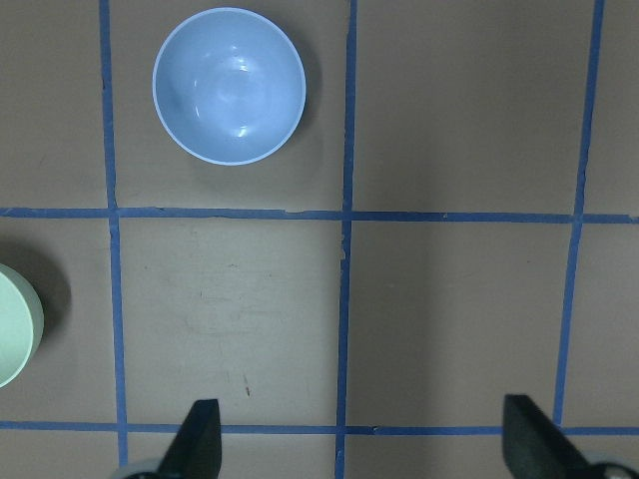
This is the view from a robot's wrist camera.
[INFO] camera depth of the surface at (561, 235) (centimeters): 48
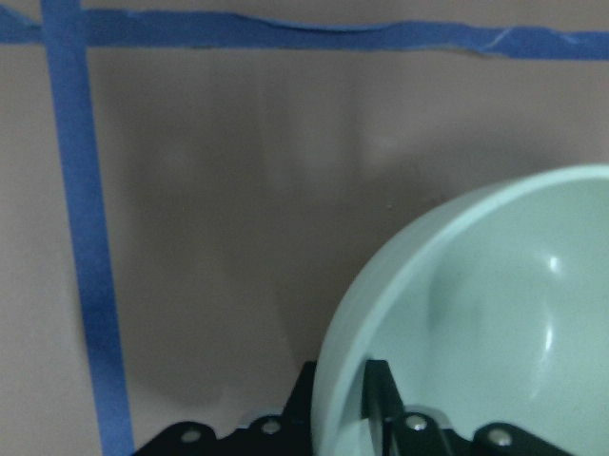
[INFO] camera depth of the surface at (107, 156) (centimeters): 13
